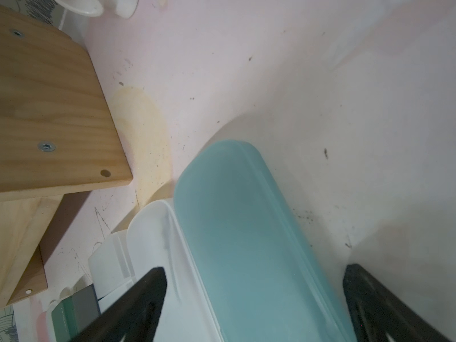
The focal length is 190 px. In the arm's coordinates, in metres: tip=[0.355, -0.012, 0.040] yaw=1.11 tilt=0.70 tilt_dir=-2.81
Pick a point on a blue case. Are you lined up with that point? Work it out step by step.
Blue case: at (248, 225)
Going straight down, the gripper lands at: (266, 265)
Offset right in the image ≈ -0.012 m
Offset up in the image ≈ 0.020 m
Image right, in the arm's axes = (cos(yaw), sin(yaw)) = (cos(1.11), sin(1.11)) = (0.445, 0.896)
Image up, in the arm's axes = (-sin(yaw), cos(yaw)) = (-0.896, 0.445)
Move = offset right × image right + offset up × image up = -0.012 × (0.445, 0.896) + 0.020 × (-0.896, 0.445) = (-0.023, -0.002) m
Target = tip + move = (0.355, -0.012) + (-0.023, -0.002) = (0.332, -0.014) m
Distance to move = √((-0.023)² + (-0.002)²) = 0.023 m
Lined up (within 0.02 m)? 0.023 ≥ 0.02, so no
